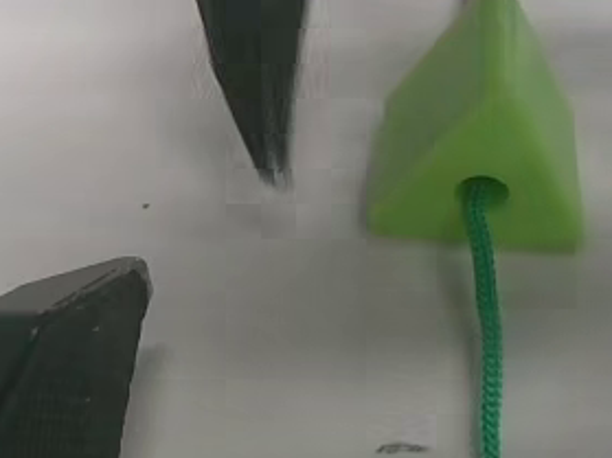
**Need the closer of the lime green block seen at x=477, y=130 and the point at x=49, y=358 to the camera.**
The point at x=49, y=358

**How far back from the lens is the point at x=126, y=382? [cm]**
10.0 cm

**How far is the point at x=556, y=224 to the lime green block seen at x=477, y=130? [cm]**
2.1 cm

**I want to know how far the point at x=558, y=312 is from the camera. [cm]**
12.2 cm

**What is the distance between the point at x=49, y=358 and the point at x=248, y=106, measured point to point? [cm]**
5.8 cm

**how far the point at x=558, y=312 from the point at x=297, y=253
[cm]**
3.9 cm

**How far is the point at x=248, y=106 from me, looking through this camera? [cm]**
12.4 cm

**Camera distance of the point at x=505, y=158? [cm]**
11.6 cm

